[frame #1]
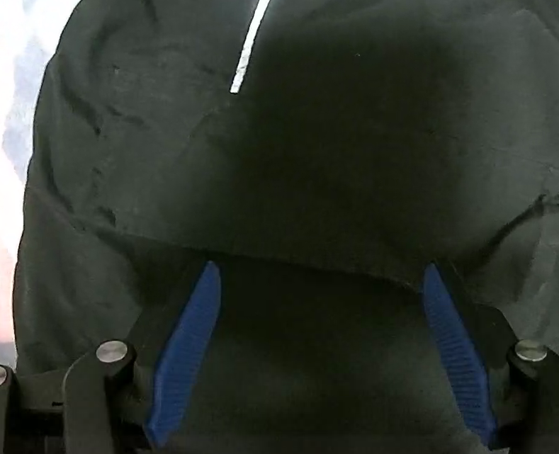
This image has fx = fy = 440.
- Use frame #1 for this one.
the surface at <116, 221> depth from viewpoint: 14.7 centimeters.
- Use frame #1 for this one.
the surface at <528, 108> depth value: 13.1 centimeters.
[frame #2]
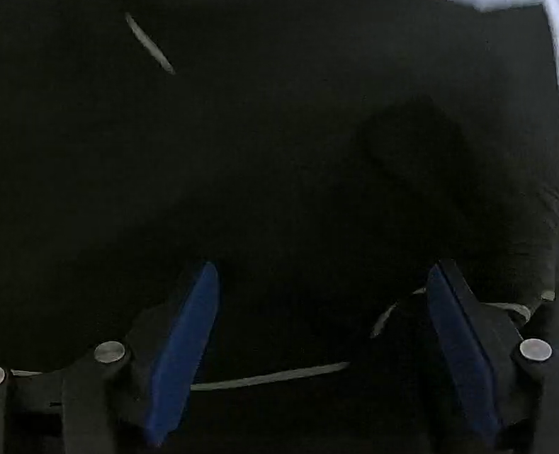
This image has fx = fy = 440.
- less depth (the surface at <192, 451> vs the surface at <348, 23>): The surface at <192, 451>.
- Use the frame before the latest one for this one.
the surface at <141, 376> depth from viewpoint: 7.8 centimeters.
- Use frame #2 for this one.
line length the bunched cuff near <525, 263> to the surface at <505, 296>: 1.4 centimeters.
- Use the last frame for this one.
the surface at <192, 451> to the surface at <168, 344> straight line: 7.1 centimeters.
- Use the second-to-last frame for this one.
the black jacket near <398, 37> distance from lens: 13.3 centimeters.
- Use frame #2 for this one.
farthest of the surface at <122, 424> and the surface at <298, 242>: The surface at <298, 242>.
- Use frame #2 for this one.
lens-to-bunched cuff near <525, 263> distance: 12.6 centimeters.
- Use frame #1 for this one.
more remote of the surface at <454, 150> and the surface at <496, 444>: The surface at <454, 150>.
